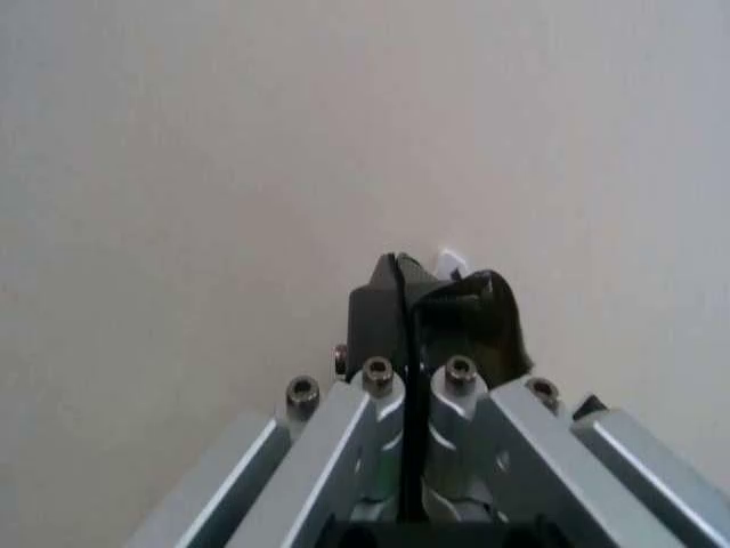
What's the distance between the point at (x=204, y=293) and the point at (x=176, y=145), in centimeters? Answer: 10.2
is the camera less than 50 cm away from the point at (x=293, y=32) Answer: yes
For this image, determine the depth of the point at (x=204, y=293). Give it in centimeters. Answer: 34.7
